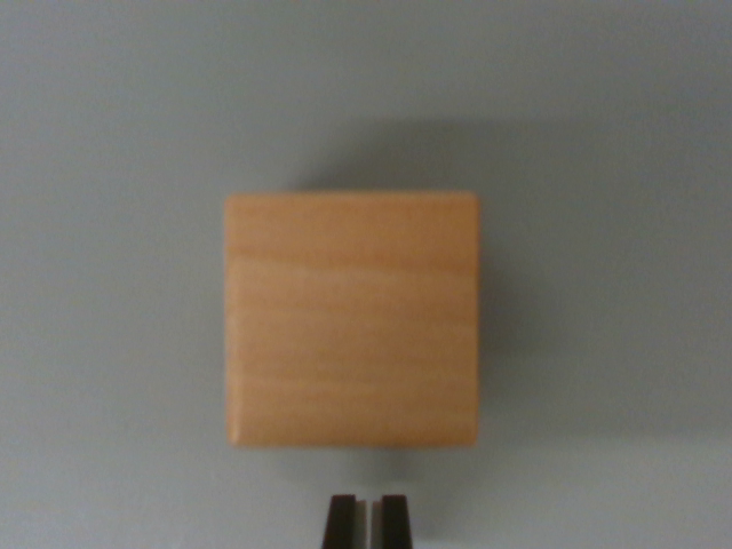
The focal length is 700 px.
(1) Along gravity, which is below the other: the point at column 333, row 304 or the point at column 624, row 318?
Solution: the point at column 624, row 318
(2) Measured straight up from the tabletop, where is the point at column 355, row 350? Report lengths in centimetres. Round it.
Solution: 4 centimeters
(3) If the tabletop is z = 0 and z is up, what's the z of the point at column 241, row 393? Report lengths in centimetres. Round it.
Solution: 4 centimeters
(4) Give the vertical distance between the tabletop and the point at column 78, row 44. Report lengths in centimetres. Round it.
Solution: 0 centimeters
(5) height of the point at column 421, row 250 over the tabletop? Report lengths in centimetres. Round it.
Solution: 4 centimeters
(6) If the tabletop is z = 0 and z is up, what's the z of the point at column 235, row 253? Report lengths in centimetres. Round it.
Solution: 4 centimeters
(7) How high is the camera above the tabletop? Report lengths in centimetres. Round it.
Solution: 16 centimeters
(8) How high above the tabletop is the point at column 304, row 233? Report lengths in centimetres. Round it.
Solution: 4 centimeters
